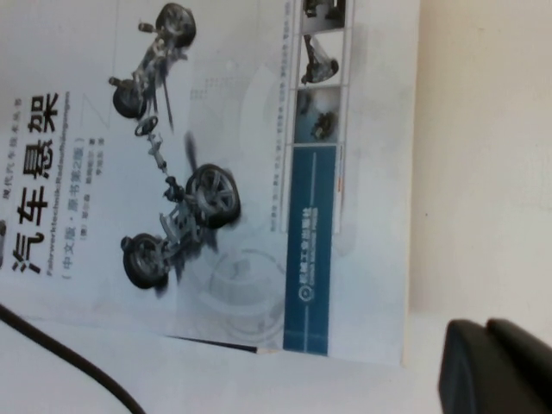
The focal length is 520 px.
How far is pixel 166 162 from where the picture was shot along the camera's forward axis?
10.97 inches

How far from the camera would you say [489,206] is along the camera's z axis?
0.260 metres

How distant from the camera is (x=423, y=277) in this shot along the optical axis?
0.268 m

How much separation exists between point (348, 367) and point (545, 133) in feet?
0.497

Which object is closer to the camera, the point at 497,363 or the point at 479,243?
the point at 497,363

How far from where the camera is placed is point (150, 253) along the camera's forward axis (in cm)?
27.9

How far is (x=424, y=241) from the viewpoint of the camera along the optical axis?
270mm

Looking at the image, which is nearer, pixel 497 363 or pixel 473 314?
pixel 497 363

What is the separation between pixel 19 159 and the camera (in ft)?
1.042

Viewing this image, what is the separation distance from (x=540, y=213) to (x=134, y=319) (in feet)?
0.695

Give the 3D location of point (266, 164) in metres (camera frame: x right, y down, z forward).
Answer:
(-0.004, -0.026, 0.257)

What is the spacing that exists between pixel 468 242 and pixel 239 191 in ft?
0.385

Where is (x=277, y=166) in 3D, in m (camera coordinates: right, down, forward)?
(0.002, -0.025, 0.255)

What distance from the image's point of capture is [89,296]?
0.960ft

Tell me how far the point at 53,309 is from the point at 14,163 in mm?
92

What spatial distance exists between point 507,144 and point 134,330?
214 mm

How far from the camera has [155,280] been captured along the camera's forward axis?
0.908 feet

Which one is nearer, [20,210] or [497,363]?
[497,363]

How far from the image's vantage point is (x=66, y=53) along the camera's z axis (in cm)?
31.0

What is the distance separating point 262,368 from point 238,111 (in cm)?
14.1

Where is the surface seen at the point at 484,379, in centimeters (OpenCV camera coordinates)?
(3.5, 2.7, 8.8)
